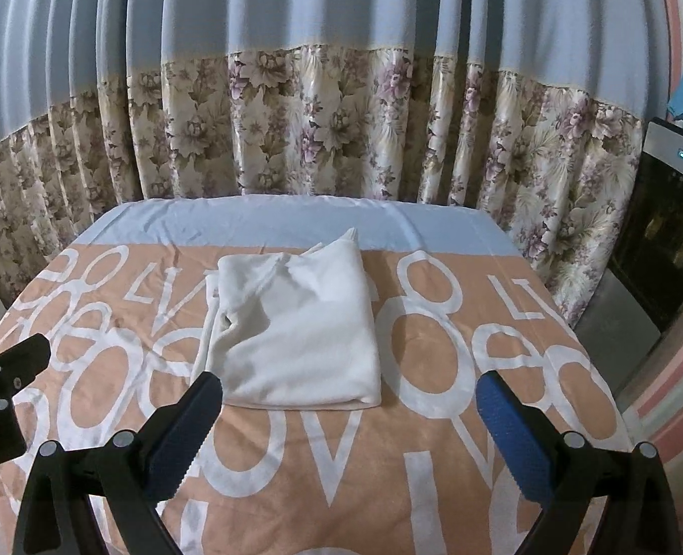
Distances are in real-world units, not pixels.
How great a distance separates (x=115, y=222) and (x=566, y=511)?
865mm

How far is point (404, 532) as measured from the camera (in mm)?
185

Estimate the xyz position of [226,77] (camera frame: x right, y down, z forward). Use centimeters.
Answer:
(-35.6, -62.2, 77.0)

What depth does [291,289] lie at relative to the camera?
1.214 feet

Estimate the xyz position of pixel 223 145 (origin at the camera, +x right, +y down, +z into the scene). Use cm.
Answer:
(-38.2, -43.0, 89.7)

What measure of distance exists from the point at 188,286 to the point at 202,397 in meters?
0.402

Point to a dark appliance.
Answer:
(673, 227)

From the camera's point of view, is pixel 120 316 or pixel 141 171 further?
pixel 141 171

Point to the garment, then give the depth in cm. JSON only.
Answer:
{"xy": [300, 328], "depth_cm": 32.7}

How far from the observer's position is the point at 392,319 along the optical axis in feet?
1.318

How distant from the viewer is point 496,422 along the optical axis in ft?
0.284

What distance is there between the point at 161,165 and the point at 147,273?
24.55 inches

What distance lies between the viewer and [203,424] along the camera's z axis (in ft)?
0.287

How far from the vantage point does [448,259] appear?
52.8 cm

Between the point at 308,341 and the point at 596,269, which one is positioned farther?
the point at 596,269

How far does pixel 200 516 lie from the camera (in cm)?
18.0

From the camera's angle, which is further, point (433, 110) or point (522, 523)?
point (433, 110)

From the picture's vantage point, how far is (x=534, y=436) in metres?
0.064

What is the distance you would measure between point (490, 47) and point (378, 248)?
677 mm
